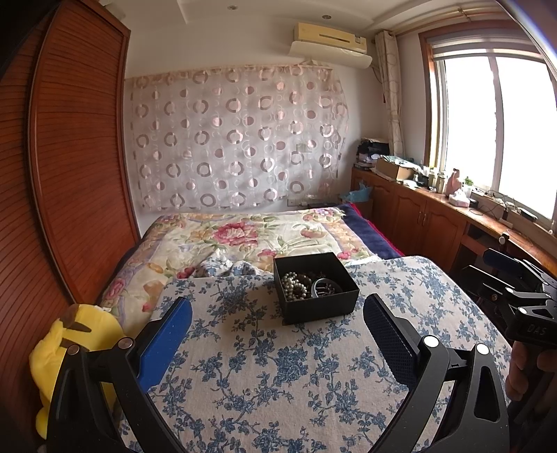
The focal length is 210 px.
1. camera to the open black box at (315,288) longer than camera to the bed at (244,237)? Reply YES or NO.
NO
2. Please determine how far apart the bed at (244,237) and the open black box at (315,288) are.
about 2.9 ft
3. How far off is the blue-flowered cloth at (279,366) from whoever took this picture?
about 0.9 ft
